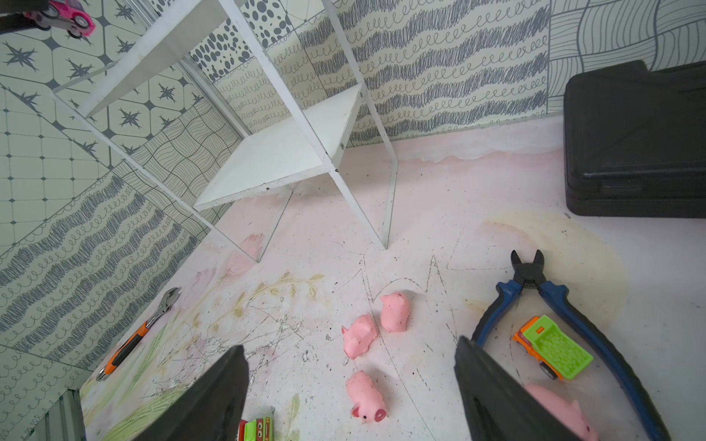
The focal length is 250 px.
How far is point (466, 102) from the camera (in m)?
0.461
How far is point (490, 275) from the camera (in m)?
0.283
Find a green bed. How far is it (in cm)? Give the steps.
Position in the image: (549, 348)
Edges: (545, 359), (567, 335)
Size in the image = sqrt((567 - 545)^2 + (359 - 335)^2) = 33 px
True size: about 2.5 cm
Distance = focal length * true size / size in the image = 250 * 2.5 / 33 = 18.9 cm
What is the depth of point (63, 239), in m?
0.535
